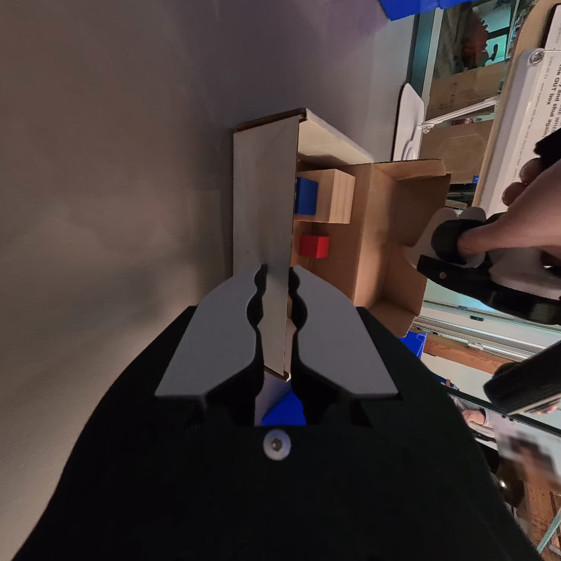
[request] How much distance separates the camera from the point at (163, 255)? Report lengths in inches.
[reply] 5.1 in.
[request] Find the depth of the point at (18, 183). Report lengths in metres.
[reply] 0.083 m.
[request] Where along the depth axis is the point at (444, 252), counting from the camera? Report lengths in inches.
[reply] 7.8 in.
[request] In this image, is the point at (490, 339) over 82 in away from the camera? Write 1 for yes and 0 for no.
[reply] 1
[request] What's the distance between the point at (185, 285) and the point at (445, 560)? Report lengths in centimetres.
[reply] 14.1 cm.
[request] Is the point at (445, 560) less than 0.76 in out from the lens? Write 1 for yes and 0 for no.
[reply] 0
